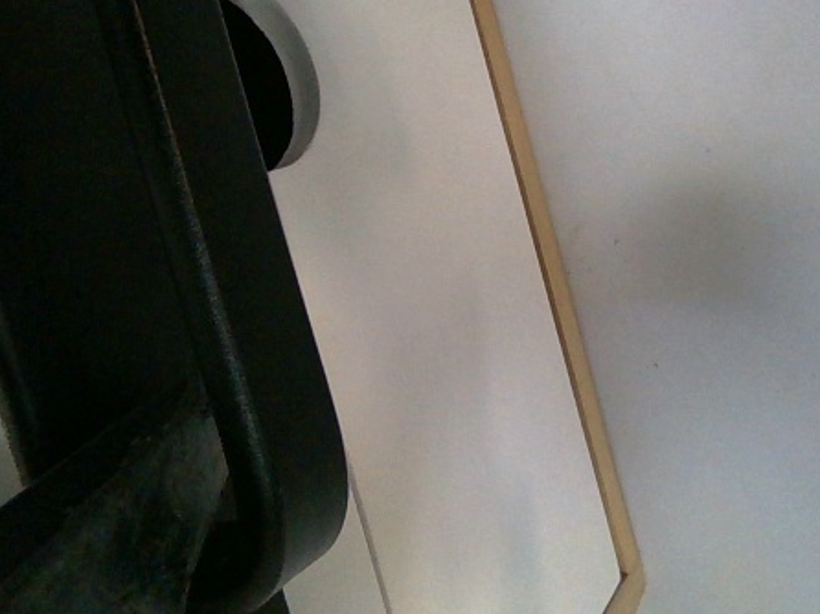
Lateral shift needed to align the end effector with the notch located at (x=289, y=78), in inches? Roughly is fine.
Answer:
2 inches to the left
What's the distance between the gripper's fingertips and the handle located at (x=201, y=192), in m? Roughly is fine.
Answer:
0.05 meters
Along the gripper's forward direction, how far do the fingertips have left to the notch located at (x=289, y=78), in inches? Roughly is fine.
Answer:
3 inches
